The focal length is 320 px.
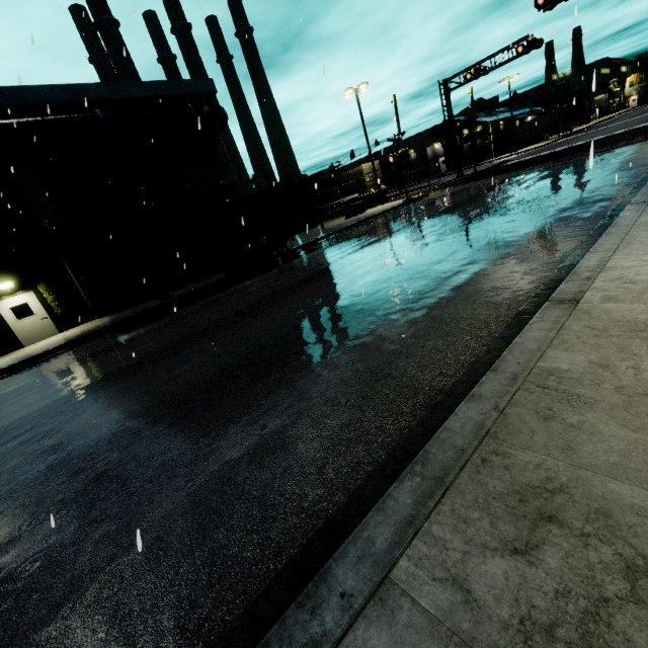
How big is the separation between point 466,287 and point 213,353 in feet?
17.8

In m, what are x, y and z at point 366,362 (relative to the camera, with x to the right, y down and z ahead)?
(0.61, 0.56, 4.67)

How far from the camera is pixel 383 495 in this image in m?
2.30

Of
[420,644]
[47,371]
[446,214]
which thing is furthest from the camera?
[446,214]

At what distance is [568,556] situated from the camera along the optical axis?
1654 millimetres

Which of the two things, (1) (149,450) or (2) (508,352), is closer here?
(2) (508,352)

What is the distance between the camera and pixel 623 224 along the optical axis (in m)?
5.81

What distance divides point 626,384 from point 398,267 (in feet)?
22.3

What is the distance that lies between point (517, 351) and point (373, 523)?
2.30 meters

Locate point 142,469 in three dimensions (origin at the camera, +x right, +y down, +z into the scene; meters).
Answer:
(-2.23, 1.78, 3.97)

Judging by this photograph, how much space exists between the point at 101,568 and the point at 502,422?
3.61 metres

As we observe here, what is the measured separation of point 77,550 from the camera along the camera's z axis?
3082 mm

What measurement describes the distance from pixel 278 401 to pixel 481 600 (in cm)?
318

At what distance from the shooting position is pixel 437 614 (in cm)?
160

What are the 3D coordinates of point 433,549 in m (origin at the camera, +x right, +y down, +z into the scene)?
(0.64, 1.31, 1.88)

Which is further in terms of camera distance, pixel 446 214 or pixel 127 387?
pixel 446 214

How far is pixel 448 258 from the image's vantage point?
8320 millimetres

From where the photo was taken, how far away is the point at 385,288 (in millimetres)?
7672

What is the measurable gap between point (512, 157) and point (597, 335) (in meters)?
51.1

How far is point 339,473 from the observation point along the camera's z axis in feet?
9.71

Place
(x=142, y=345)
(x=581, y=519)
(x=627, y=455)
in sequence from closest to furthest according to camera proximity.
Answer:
(x=581, y=519), (x=627, y=455), (x=142, y=345)

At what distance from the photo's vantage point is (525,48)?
86.2ft
